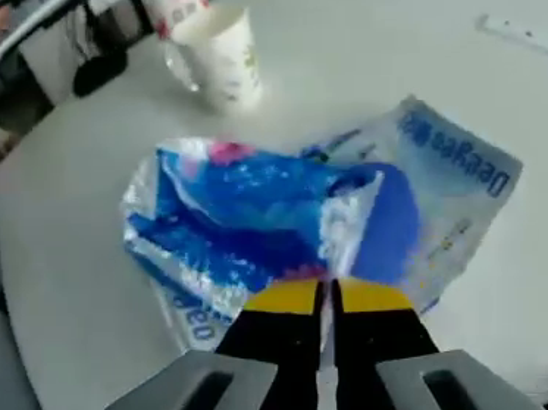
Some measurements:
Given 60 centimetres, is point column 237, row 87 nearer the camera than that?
yes
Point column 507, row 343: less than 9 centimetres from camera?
no
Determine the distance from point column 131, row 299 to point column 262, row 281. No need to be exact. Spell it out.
ten centimetres
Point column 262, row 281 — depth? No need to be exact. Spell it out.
fourteen centimetres
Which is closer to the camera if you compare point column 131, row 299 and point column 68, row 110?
point column 131, row 299
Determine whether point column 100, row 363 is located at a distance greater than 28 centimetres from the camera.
no
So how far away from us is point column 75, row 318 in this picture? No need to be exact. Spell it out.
nineteen centimetres
